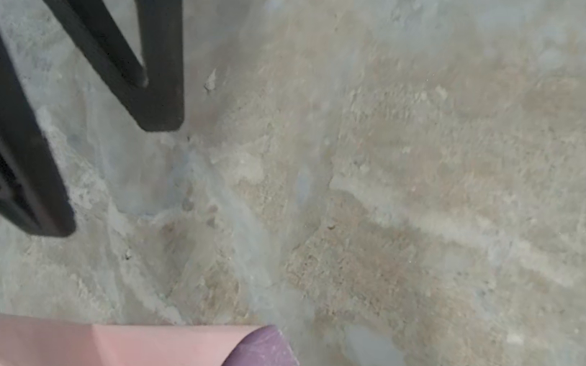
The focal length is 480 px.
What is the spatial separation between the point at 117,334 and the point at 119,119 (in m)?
0.095

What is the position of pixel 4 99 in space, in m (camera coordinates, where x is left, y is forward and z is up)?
(0.054, 0.100, 0.014)

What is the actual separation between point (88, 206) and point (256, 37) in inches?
4.14

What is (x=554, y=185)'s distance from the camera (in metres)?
0.122

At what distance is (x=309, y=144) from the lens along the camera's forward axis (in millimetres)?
171

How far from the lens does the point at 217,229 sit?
0.604ft

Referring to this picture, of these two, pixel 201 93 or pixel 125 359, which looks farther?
pixel 201 93

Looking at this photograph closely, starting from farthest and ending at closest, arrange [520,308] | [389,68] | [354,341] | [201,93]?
[201,93] → [389,68] → [354,341] → [520,308]

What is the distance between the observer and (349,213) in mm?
155

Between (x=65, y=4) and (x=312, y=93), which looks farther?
(x=312, y=93)

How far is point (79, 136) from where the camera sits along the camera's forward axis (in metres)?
0.250

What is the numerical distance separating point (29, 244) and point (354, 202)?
0.582 feet

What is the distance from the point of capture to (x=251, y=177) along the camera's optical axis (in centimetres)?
18.2

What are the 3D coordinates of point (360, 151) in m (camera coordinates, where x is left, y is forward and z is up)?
(-0.022, 0.159, 0.009)

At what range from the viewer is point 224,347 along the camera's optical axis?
6.46 inches

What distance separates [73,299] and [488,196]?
181 millimetres

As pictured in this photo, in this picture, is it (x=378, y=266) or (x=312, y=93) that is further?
(x=312, y=93)

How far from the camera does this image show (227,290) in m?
0.174

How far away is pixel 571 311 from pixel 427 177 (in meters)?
0.053

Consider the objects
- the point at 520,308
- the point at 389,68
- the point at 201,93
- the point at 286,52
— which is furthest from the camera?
the point at 201,93

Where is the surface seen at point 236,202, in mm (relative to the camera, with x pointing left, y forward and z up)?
(20, 183, -8)

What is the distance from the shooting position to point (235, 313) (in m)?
0.169

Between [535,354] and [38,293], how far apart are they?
21.8cm
